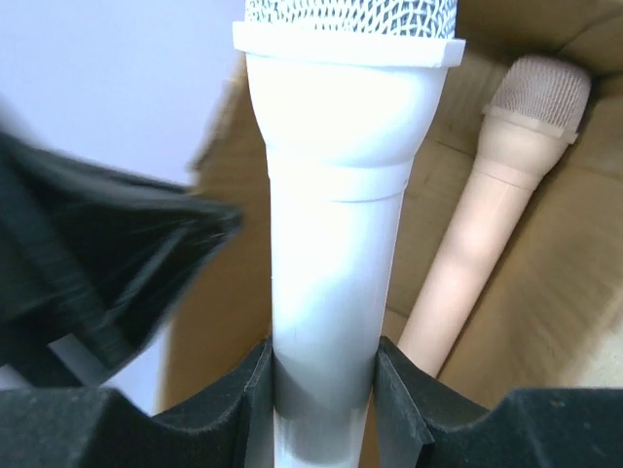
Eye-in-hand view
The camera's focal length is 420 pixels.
1. Is the spot at (x=127, y=237) nearer to the camera than the white microphone located at (x=331, y=195), or the other way round?
The white microphone located at (x=331, y=195).
2. What's the depth to the spot at (x=91, y=363)? Measure in inches.
5.3 inches.
3. What's the depth of the spot at (x=371, y=157) in this frame? Measure in inches.
3.3 inches.
